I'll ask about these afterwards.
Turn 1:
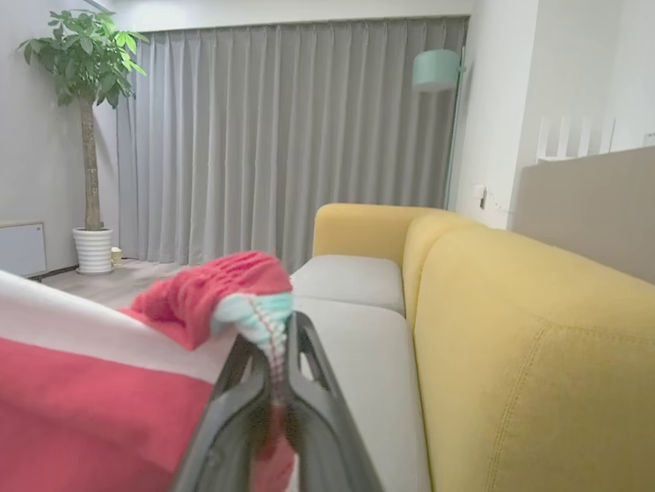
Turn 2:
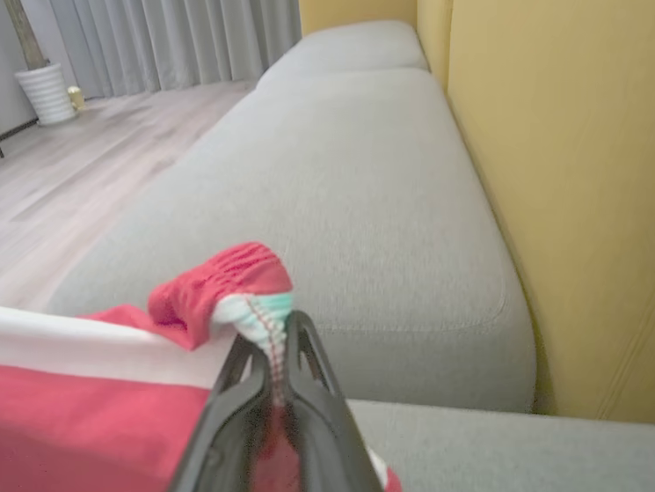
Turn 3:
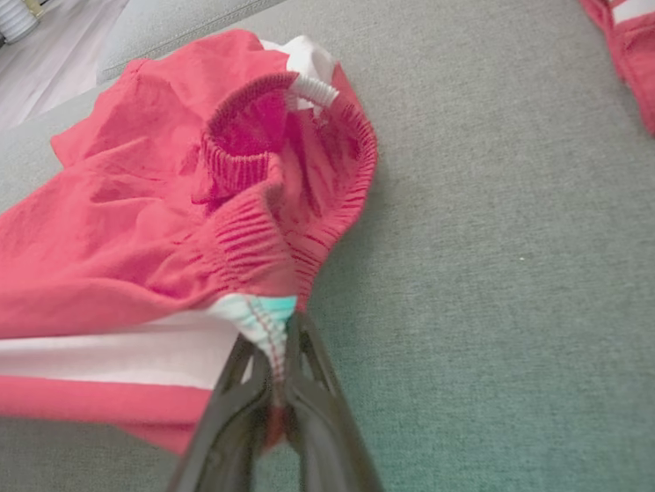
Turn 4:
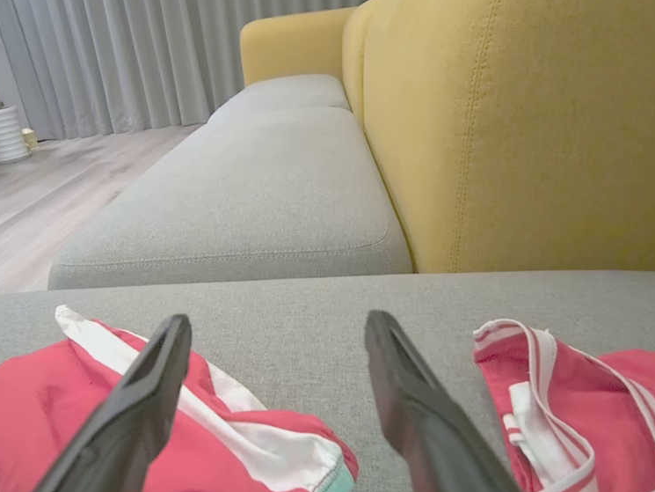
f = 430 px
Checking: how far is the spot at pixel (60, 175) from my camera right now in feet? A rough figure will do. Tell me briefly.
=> Approximately 8 ft.
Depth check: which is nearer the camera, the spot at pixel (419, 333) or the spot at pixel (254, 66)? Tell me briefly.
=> That's the spot at pixel (419, 333).
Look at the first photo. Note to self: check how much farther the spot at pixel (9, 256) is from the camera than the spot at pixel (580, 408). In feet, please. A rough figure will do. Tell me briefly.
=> I'd say 6 ft.
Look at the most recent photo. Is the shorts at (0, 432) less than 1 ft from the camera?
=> yes
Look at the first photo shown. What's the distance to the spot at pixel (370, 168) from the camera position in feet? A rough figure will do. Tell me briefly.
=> About 13 ft.
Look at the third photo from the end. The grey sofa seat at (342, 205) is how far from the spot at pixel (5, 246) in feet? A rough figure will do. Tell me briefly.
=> They're about 5 ft apart.
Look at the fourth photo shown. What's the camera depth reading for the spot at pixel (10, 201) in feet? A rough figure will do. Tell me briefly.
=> Somewhere near 7 ft.
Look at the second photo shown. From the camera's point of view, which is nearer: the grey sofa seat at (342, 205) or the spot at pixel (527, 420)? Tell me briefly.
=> Looks like the spot at pixel (527, 420).
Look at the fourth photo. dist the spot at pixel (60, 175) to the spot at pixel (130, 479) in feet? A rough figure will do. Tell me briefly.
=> Straight line: 10 ft.
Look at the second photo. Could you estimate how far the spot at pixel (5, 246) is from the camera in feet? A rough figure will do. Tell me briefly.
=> About 5 ft.
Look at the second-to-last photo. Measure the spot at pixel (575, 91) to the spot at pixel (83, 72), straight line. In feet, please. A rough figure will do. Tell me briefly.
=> Straight line: 7 ft.
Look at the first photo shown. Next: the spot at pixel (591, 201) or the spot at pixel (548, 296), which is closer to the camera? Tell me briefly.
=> Should be the spot at pixel (548, 296).
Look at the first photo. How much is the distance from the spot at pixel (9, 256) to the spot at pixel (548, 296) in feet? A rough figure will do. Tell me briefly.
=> About 9 ft apart.
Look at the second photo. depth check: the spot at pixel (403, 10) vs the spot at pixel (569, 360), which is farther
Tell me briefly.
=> The spot at pixel (403, 10).
